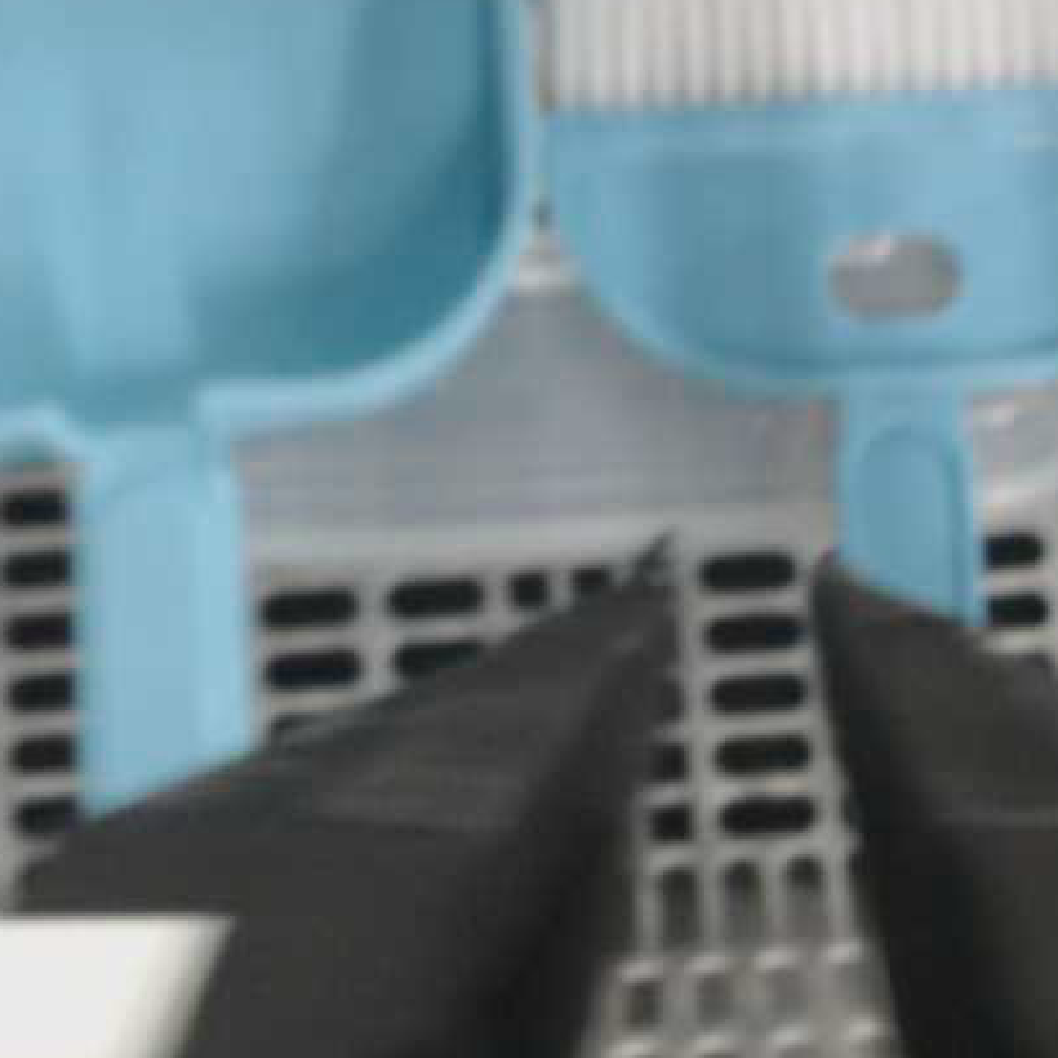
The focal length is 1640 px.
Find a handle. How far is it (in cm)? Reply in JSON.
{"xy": [901, 452], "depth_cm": 31.0}
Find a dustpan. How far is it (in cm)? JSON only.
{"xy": [254, 132], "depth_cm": 32.0}
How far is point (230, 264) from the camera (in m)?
0.312
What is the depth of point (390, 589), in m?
0.367
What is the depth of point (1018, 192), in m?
0.319
